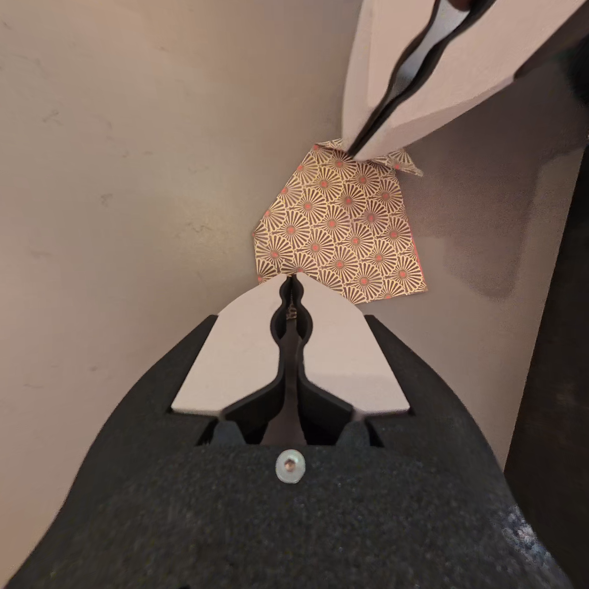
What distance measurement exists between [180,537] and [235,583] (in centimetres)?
1.1

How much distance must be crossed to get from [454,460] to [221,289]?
4.89 inches

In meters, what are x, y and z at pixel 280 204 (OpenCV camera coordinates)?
(-0.009, -0.055, 0.151)

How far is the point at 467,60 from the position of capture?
8.3cm

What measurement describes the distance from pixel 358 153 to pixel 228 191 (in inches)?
3.10

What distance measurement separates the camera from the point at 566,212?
0.17 meters

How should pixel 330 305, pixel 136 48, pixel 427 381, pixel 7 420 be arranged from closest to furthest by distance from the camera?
1. pixel 427 381
2. pixel 330 305
3. pixel 7 420
4. pixel 136 48

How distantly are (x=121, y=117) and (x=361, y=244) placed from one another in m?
0.16

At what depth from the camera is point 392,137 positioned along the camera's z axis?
101mm

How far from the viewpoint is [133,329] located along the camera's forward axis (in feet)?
0.45

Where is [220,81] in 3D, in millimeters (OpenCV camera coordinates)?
(-47, -134, 155)

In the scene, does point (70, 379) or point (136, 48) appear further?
point (136, 48)

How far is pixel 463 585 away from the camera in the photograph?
36 millimetres

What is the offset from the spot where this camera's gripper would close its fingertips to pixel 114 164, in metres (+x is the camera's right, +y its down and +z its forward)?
(-0.103, -0.065, 0.000)

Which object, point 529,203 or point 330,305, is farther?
point 529,203

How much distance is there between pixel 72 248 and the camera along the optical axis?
13.6 cm

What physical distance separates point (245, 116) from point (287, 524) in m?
0.19

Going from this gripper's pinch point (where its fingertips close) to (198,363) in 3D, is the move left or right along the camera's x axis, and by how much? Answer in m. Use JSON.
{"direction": "left", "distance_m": 0.028}

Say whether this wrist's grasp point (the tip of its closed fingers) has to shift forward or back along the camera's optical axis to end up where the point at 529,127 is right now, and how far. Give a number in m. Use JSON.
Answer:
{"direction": "forward", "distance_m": 0.032}

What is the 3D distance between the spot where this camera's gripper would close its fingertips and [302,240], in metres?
0.03

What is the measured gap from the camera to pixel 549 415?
0.489 feet

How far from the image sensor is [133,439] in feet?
0.19

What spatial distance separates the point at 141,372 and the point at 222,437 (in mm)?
102

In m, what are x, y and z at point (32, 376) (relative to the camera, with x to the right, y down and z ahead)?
(-0.136, 0.042, 0.128)

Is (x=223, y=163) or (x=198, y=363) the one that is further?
(x=223, y=163)

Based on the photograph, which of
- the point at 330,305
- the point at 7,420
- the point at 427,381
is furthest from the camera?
the point at 7,420

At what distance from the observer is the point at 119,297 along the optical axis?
0.14 meters
